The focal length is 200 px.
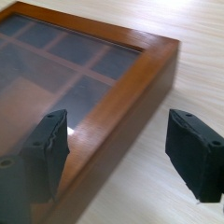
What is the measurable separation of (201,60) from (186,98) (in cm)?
6.5

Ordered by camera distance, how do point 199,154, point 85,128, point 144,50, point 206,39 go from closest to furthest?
1. point 199,154
2. point 85,128
3. point 144,50
4. point 206,39

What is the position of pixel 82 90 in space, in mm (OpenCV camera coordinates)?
(-27, -20, 184)

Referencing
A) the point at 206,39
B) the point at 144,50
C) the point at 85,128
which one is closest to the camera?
the point at 85,128

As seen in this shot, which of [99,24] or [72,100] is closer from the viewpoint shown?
[72,100]

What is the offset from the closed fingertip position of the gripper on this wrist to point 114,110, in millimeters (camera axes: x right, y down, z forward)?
(-1, -8, 47)

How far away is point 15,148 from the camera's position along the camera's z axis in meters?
0.16

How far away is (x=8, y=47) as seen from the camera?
0.24m

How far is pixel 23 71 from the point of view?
21.1 cm

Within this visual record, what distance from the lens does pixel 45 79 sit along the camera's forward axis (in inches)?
7.86

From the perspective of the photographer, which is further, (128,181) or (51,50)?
(51,50)

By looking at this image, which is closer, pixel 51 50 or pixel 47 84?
pixel 47 84

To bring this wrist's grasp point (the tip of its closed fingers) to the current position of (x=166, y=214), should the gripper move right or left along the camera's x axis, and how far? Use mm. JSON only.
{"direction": "right", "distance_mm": 42}

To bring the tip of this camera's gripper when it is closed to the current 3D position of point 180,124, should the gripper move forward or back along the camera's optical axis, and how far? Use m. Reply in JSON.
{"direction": "back", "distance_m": 0.023}

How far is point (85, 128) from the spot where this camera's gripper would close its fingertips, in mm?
46

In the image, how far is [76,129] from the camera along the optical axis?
15.3 centimetres

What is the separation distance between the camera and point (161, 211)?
0.17 meters

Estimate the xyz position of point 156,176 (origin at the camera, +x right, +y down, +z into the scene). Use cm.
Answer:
(4.0, 5.9, 18.6)

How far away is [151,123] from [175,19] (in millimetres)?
192

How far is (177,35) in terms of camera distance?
29.2 centimetres

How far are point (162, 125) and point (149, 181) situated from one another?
0.06 metres

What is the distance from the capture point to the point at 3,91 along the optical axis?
198 mm

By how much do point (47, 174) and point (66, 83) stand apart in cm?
13.3

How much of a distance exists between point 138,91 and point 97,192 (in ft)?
0.32

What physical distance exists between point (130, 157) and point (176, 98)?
87 mm

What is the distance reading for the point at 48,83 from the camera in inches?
7.70

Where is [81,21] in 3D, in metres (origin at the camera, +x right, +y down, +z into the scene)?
(-0.037, -0.110, 0.245)
